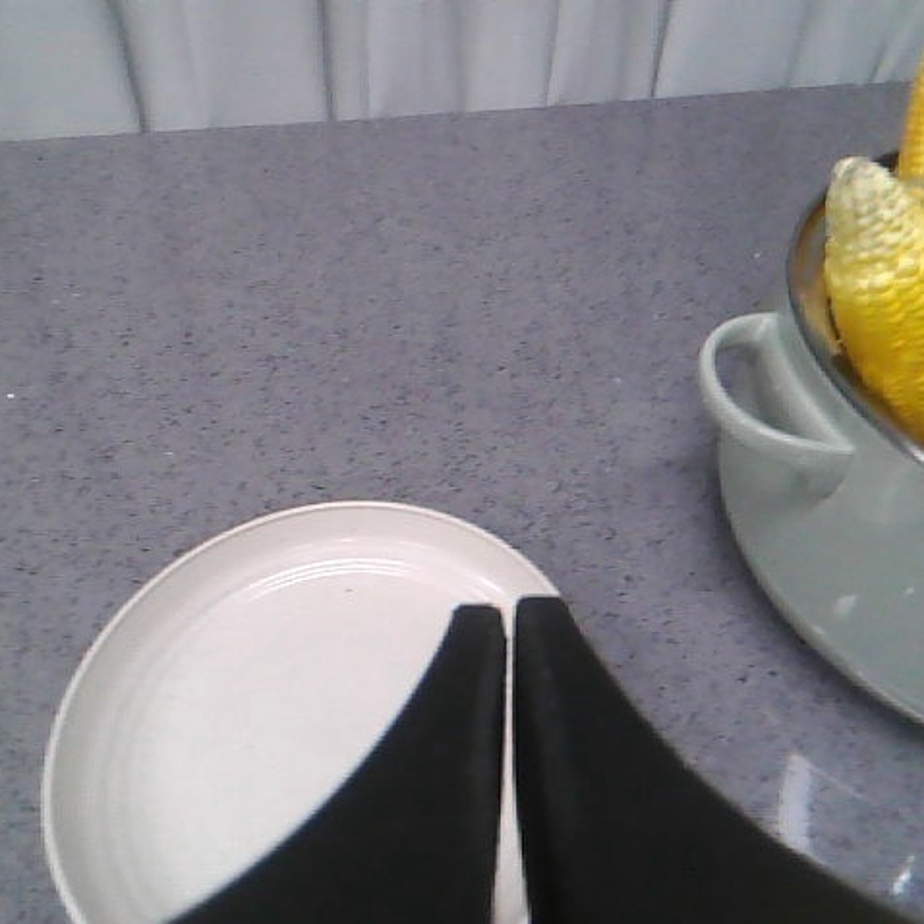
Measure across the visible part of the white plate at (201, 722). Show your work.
Actual size ≈ 18.2 cm
Edges: (49, 859), (437, 513)
Apparent size = √((437 − 49)² + (859 − 513)²) = 520 px
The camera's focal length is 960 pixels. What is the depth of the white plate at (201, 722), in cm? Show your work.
Depth = focal length × actual size / apparent size = 960 × 18.2 / 520 = 33.6 cm
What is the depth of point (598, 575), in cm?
42.3
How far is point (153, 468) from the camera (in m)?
0.452
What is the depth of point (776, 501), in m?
0.363
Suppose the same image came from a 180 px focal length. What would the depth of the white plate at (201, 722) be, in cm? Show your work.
Depth = focal length × actual size / apparent size = 180 × 18.2 / 520 = 6.3 cm
